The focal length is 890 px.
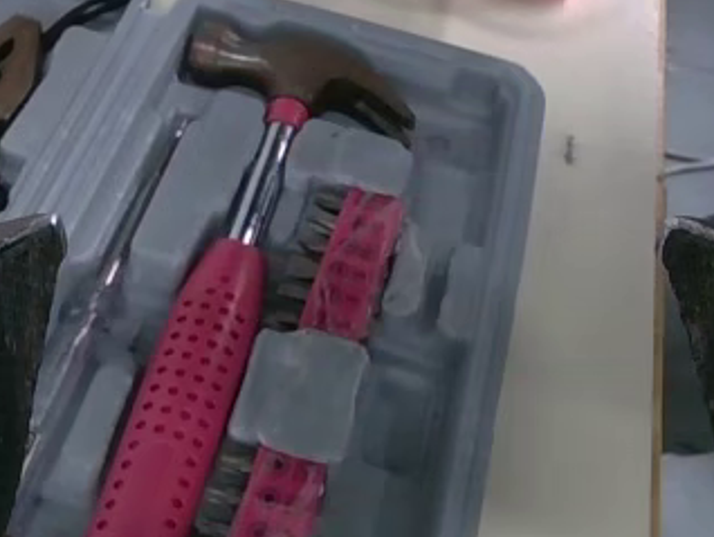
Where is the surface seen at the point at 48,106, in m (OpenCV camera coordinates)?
(-0.089, -0.046, 0.243)

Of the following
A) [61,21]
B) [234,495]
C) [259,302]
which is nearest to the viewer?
[234,495]

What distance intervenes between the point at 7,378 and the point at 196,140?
0.17m

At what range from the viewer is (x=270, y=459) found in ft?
0.67

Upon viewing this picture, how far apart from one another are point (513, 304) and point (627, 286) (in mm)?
51

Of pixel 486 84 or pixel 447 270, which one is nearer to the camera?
pixel 447 270

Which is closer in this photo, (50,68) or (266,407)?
(266,407)

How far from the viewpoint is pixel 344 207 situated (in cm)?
24.2

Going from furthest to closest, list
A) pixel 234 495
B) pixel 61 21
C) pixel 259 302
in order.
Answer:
1. pixel 61 21
2. pixel 259 302
3. pixel 234 495

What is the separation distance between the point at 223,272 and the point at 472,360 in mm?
66

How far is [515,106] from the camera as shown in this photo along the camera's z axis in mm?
275

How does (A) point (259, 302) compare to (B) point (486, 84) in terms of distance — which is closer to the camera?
(A) point (259, 302)

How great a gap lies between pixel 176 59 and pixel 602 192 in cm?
14.1

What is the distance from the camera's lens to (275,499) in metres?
0.20

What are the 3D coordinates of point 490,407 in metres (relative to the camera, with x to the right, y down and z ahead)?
(0.032, 0.033, 0.221)

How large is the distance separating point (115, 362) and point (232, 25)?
11.8 cm

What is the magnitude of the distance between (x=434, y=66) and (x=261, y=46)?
0.06 metres

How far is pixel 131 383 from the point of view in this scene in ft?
0.70

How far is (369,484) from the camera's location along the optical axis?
0.21 meters

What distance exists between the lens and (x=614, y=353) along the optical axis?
0.840 feet

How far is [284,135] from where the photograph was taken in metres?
0.25

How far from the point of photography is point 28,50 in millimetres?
252

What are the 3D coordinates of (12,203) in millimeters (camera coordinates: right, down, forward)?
(-91, -17, 225)
